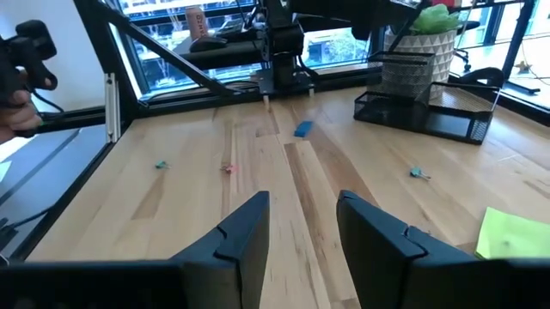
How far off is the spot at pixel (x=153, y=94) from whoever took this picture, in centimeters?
69.0

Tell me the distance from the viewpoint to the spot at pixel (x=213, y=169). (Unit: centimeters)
42.5

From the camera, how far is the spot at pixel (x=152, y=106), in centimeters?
64.5

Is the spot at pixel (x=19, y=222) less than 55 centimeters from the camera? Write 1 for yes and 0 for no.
1

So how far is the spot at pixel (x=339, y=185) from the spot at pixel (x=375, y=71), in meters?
0.272

